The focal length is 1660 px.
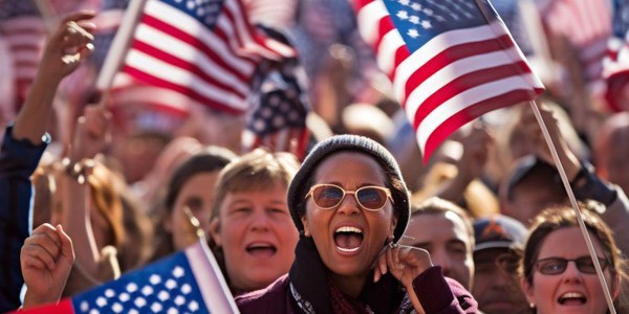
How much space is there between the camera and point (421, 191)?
9109 mm

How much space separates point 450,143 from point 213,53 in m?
1.70

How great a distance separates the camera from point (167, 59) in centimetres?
881

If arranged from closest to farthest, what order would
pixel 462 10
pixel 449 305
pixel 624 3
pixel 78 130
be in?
1. pixel 449 305
2. pixel 462 10
3. pixel 78 130
4. pixel 624 3

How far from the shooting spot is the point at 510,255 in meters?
7.11

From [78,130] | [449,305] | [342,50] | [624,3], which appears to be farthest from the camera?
[342,50]

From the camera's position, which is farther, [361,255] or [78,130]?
[78,130]

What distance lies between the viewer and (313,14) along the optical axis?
15.1 meters

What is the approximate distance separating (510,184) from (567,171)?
1.17 m

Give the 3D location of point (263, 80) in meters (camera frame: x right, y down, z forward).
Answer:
(-0.30, -0.45, 9.67)

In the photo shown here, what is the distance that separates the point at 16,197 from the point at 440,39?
172 centimetres

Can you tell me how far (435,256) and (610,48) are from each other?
3.21 meters

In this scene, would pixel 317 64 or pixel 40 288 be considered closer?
pixel 40 288

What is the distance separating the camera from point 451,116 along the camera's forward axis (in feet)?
20.7

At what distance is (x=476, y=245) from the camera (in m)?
7.41

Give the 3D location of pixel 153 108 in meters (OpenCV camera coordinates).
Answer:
(-1.30, -0.39, 13.40)

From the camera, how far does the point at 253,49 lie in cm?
951

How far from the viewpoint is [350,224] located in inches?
212

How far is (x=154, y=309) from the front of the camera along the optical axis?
16.6 ft

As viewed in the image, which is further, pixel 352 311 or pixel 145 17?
pixel 145 17

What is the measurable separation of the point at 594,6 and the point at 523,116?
213 inches

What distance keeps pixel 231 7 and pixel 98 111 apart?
69.3 inches

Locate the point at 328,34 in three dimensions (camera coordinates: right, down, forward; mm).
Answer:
(128, -1111, 14992)
